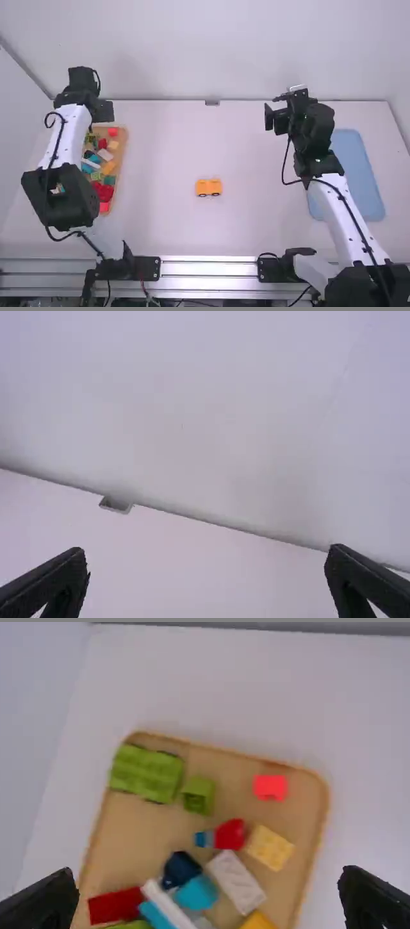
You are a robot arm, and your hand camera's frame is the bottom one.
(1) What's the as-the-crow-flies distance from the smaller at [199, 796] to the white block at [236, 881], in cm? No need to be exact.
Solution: 10 cm
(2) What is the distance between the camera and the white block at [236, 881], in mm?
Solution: 284 mm
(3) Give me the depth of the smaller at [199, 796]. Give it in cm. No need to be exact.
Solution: 30 cm
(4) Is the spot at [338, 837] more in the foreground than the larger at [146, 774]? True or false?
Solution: true
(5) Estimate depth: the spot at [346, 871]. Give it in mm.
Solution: 89 mm
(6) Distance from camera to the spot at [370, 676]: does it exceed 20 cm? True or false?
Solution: true
